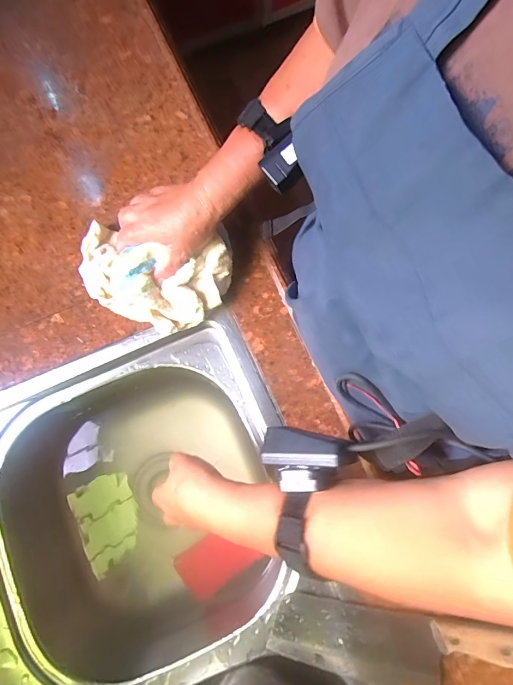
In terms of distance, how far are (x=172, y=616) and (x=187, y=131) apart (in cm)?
67.5

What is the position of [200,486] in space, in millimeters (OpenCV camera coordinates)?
(-50, 127, 335)

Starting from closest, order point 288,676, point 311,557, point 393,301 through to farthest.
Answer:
point 393,301, point 311,557, point 288,676

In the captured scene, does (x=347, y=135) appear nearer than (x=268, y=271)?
Yes

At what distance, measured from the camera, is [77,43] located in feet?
1.787

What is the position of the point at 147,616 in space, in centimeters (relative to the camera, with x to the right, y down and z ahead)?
(-15.4, 38.7, 53.7)

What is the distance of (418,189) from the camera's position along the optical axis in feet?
0.579

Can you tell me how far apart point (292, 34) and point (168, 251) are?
1469 mm

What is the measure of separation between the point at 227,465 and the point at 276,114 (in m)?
0.449

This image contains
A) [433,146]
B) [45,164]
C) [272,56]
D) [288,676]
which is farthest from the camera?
[272,56]

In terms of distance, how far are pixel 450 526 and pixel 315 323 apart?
0.168 m

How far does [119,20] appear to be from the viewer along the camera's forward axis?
55.7 cm

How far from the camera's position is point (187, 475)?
0.352m

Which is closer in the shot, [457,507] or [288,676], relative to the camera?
[457,507]

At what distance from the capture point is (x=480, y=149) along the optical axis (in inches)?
6.05

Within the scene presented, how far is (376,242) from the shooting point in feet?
0.666

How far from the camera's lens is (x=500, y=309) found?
0.478 ft

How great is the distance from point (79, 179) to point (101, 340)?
0.220 meters

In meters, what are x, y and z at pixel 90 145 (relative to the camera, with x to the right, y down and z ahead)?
(-0.223, -0.265, 0.512)

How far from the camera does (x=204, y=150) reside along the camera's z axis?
1.725 ft

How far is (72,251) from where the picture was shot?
0.491 metres

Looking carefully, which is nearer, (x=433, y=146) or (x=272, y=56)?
(x=433, y=146)

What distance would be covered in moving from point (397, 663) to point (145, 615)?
1.116 ft
